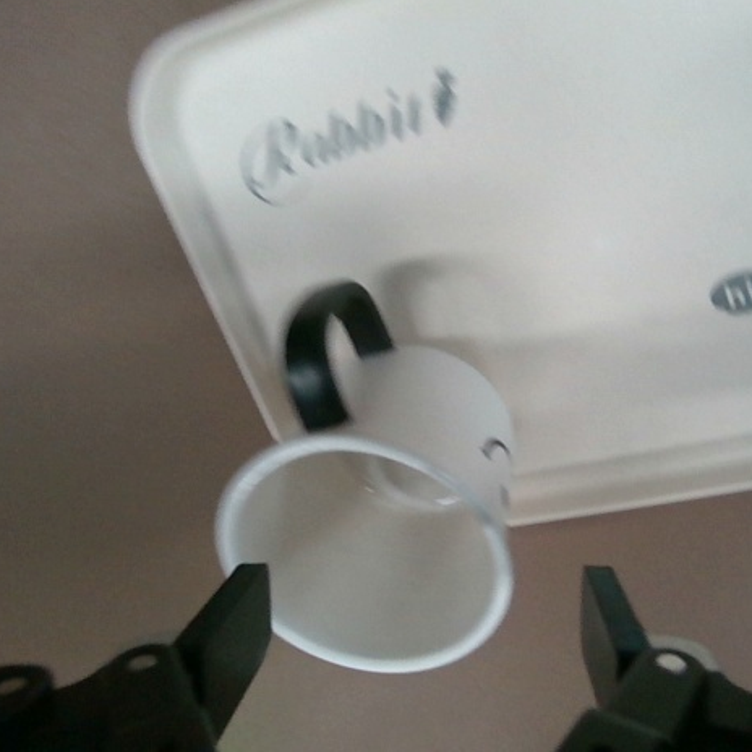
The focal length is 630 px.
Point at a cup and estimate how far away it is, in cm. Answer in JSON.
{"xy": [373, 512], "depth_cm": 26.3}
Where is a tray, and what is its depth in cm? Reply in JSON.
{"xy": [676, 201], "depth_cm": 22.0}
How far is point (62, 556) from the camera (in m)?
0.341
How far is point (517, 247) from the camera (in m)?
0.234
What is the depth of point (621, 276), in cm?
23.4
